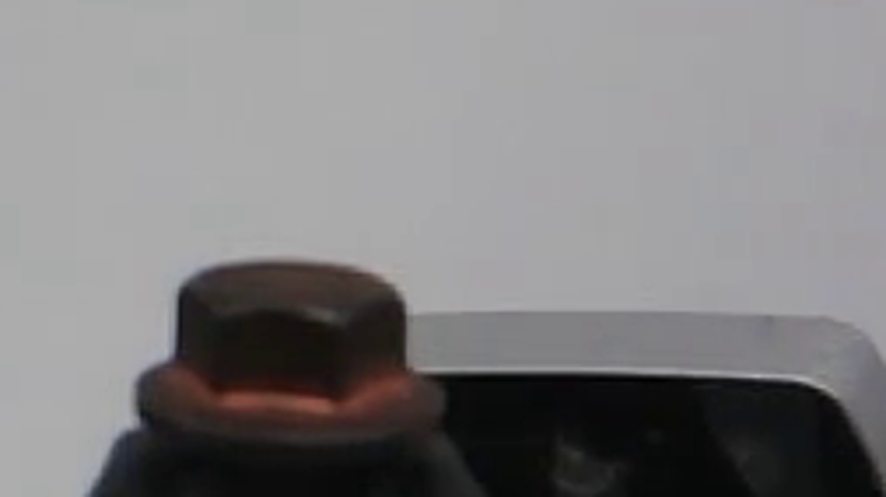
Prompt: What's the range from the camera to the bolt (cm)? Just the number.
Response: 10.6

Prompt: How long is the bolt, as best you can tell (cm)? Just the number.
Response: 1.5

